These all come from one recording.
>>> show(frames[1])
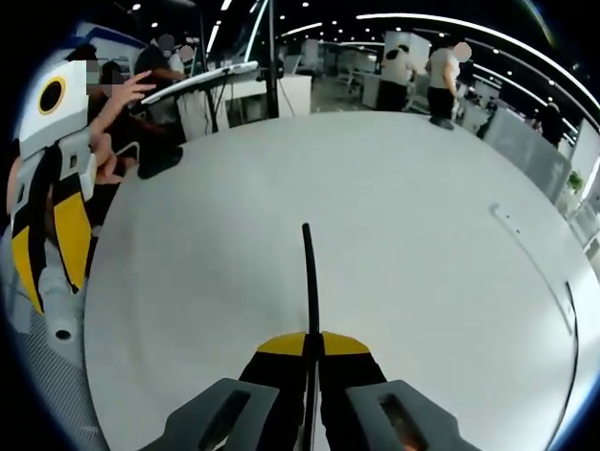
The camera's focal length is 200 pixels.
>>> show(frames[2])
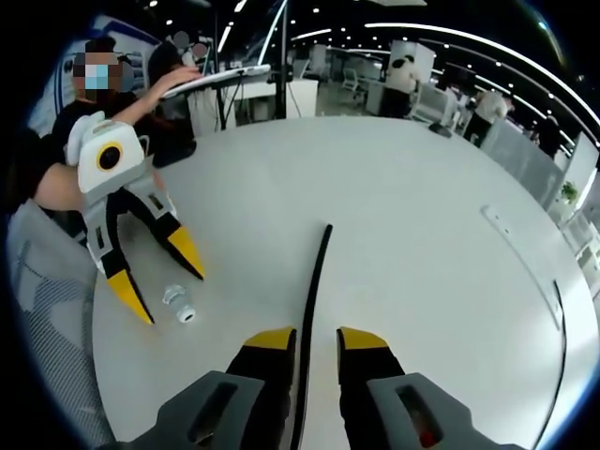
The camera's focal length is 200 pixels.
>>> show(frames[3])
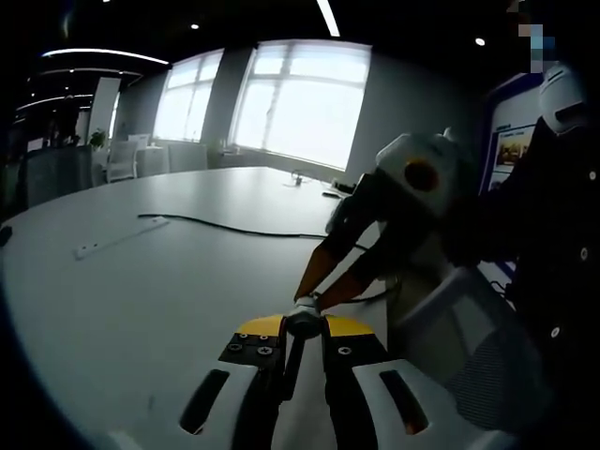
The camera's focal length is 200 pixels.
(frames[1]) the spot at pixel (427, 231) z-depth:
7.5 inches.
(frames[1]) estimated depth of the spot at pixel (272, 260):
6.6 inches.
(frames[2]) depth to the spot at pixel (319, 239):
7.6 inches.
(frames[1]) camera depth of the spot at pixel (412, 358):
4.1 inches.
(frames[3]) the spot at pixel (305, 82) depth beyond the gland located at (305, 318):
83.1 inches.
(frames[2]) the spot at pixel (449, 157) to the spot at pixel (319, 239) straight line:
18.0 inches.
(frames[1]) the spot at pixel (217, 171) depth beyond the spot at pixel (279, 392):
8.9 inches.
